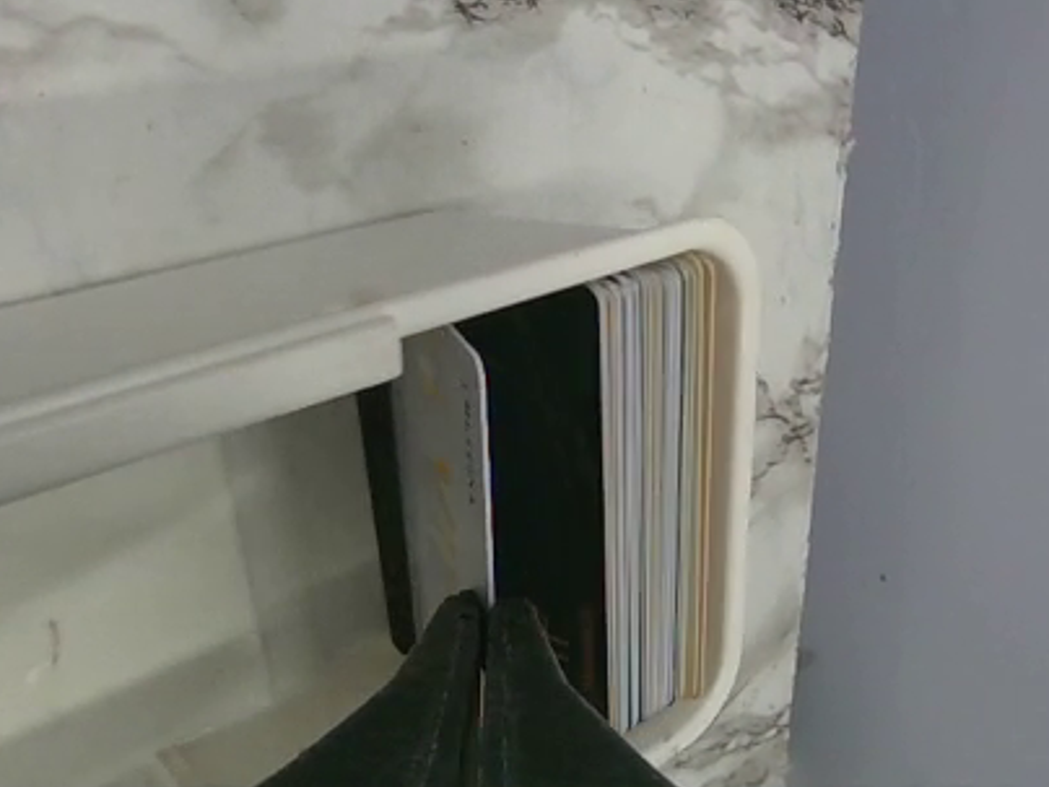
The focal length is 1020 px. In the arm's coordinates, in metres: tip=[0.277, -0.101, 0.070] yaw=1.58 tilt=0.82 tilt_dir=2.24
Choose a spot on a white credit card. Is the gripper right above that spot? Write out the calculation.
White credit card: at (442, 466)
Where the gripper would land: (309, 504)
Error right in the image ≈ 0.003 m
Error up in the image ≈ 0.018 m
Image right, in the arm's axes = (cos(yaw), sin(yaw)) = (cos(1.58), sin(1.58)) = (-0.009, 1.000)
Image up, in the arm's axes = (-sin(yaw), cos(yaw)) = (-1.000, -0.009)
Move = error right × image right + error up × image up = 0.003 × (-0.009, 1.000) + 0.018 × (-1.000, -0.009) = (-0.018, 0.003) m
New position = tip + move = (0.277, -0.101) + (-0.018, 0.003) = (0.259, -0.098) m
Distance to move = √((-0.018)² + 0.003²) = 0.018 m
Lined up (within 0.02 m)? 0.018 < 0.02, so yes
